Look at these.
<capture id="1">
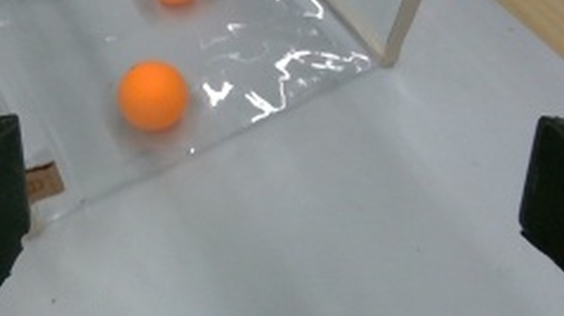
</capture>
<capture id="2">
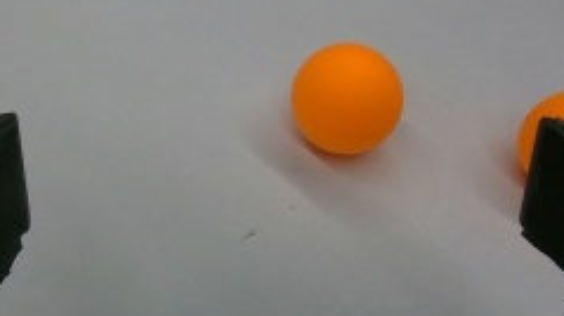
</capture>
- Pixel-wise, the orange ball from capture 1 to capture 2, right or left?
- right
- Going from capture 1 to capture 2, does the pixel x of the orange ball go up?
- yes
